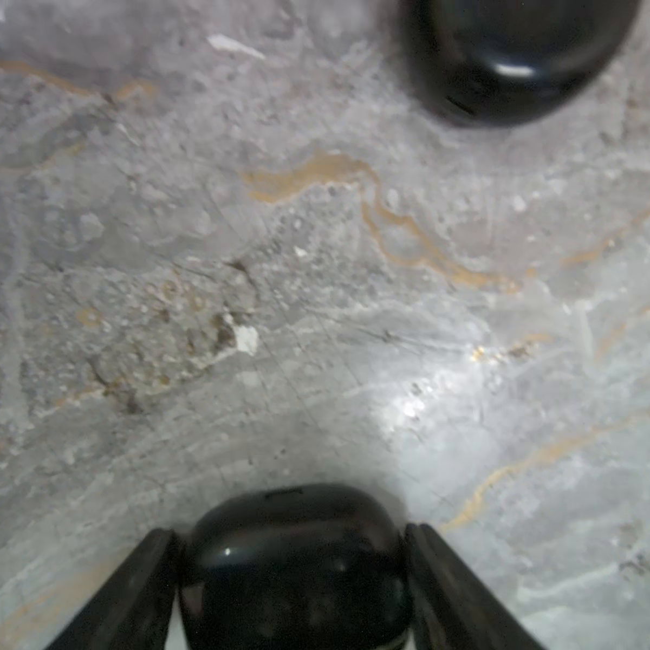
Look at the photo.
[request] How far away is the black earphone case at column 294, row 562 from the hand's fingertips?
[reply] 1.7 cm
